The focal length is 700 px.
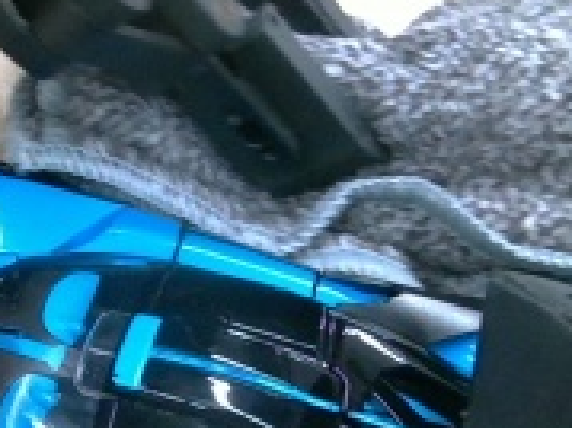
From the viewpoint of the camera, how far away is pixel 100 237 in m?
0.116

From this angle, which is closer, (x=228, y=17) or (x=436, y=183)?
(x=228, y=17)

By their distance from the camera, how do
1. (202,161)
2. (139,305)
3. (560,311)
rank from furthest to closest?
(202,161), (139,305), (560,311)

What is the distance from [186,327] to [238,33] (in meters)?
0.047

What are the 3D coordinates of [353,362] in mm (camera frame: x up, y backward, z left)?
(-22, -105, -9)

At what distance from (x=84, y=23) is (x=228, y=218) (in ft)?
0.154

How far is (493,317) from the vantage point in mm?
90

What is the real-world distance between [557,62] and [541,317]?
0.216 ft

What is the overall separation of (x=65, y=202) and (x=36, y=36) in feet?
0.108

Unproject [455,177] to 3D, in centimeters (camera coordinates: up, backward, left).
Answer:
(0.6, -13.5, -2.9)

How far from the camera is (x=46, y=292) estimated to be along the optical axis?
4.23 inches

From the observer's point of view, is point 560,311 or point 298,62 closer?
point 560,311

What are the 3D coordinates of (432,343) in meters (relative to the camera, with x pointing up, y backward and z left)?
(-0.021, -0.116, -0.022)

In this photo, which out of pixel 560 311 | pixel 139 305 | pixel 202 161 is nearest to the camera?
pixel 560 311

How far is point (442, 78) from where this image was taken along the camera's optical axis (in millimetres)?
135

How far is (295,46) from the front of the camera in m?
0.123

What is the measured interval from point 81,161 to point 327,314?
0.050 meters

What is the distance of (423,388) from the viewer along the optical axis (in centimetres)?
10.8

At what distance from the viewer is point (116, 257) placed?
115mm

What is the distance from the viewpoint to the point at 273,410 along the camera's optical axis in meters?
0.094

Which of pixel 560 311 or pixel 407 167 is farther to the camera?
pixel 407 167

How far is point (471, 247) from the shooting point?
0.426 ft

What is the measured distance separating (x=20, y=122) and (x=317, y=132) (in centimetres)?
5.3
